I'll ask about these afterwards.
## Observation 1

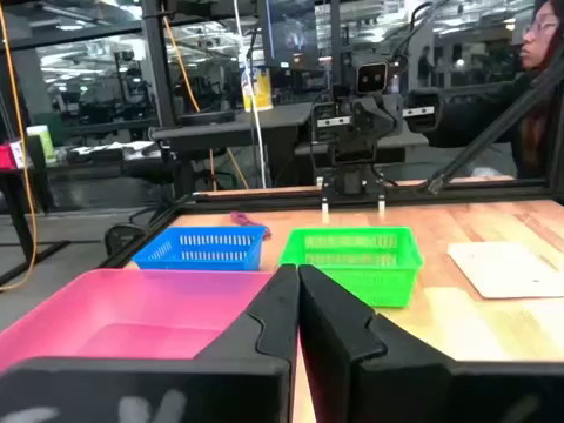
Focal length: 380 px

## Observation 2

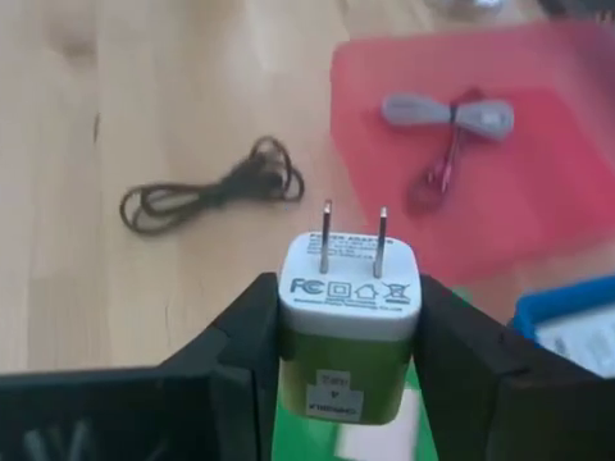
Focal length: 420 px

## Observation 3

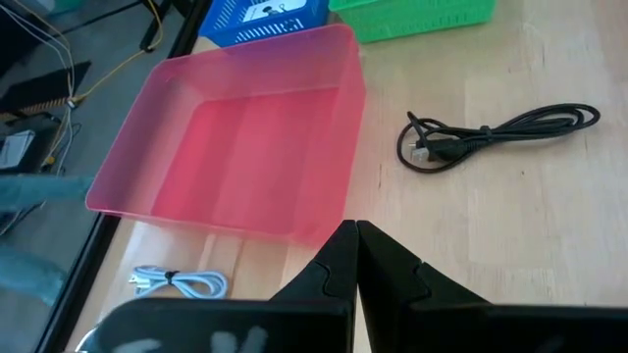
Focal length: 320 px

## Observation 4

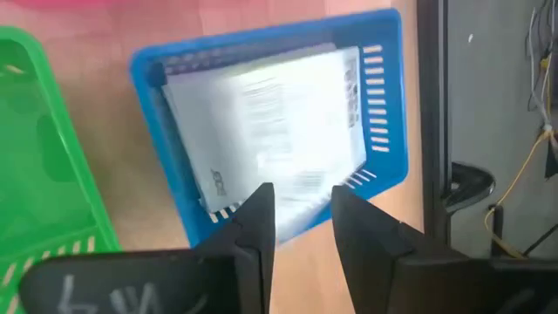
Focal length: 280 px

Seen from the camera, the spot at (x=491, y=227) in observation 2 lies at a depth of 13 inches.
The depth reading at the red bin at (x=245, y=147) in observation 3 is 14 inches.
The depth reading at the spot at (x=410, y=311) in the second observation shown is 3 inches.
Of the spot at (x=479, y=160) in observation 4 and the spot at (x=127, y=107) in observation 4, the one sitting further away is the spot at (x=479, y=160) in observation 4.
